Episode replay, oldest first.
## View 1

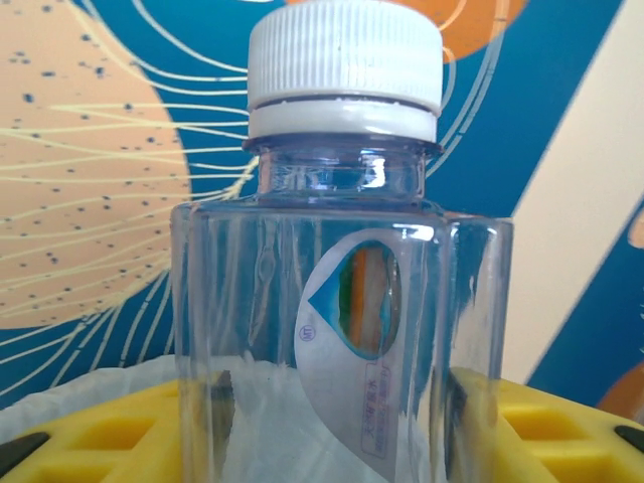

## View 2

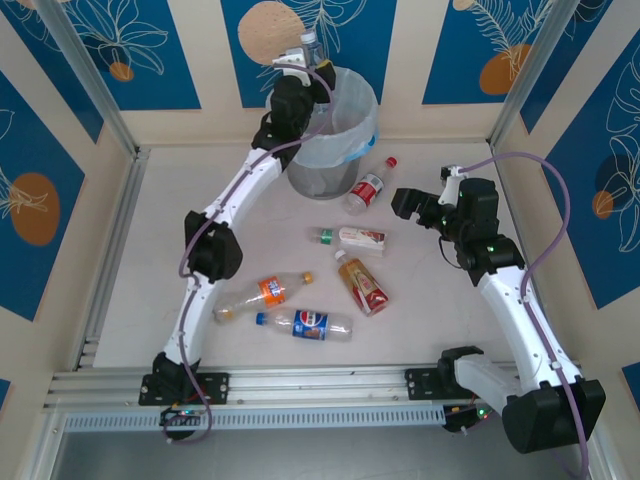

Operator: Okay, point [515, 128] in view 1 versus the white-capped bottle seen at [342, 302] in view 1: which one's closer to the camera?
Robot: The white-capped bottle seen at [342, 302] in view 1
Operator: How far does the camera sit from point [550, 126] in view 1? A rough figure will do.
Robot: 10 inches
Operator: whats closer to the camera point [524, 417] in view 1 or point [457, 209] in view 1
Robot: Point [524, 417] in view 1
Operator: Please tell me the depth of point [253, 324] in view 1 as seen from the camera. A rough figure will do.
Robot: 2 inches
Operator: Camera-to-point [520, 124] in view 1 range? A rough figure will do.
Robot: 10 inches
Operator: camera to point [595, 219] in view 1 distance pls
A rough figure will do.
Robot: 12 inches
